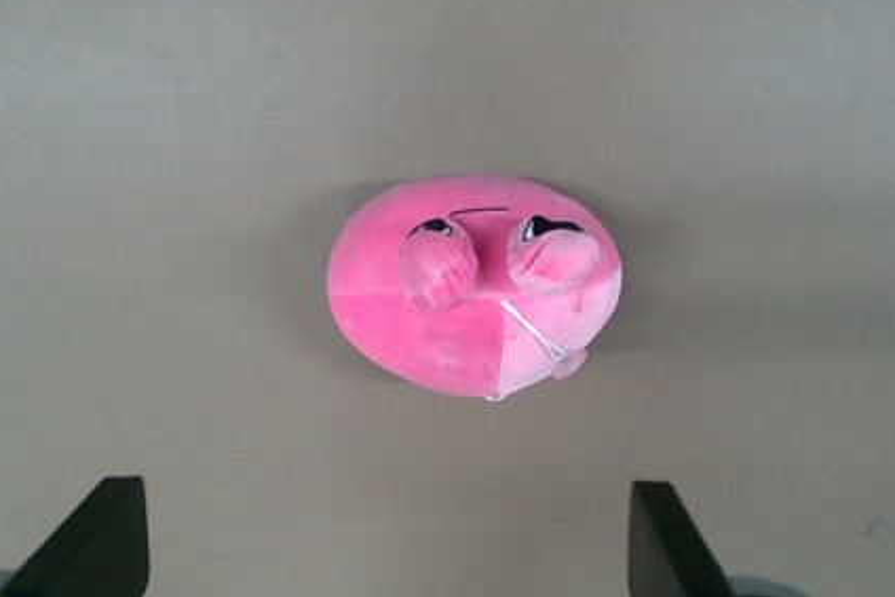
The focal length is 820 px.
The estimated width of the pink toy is 17.9 cm.
